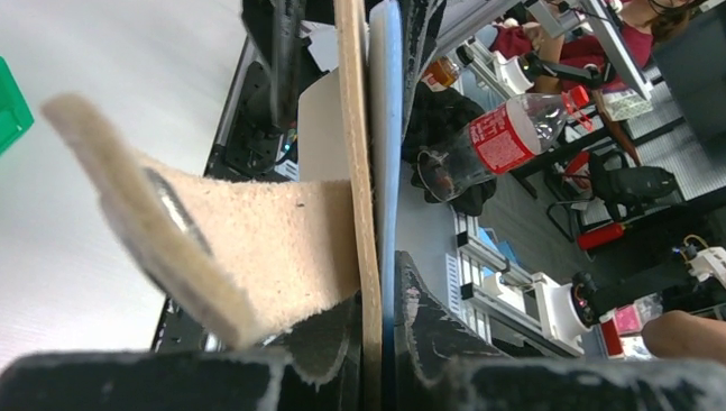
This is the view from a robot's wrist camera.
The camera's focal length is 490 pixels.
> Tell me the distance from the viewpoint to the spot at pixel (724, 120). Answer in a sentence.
The camera is separated from the spot at pixel (724, 120) by 362 centimetres.
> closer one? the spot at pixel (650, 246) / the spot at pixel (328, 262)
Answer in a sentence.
Comparing the spot at pixel (650, 246) and the spot at pixel (328, 262), the smaller distance from the camera belongs to the spot at pixel (328, 262).
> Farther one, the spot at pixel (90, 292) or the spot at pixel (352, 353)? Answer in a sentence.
Between the spot at pixel (90, 292) and the spot at pixel (352, 353), the greater distance from the camera belongs to the spot at pixel (90, 292).
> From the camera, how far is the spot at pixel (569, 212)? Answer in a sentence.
Along the camera's viewing axis, the spot at pixel (569, 212) is 420 centimetres out.
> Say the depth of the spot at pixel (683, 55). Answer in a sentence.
The camera sees the spot at pixel (683, 55) at a depth of 390 centimetres.
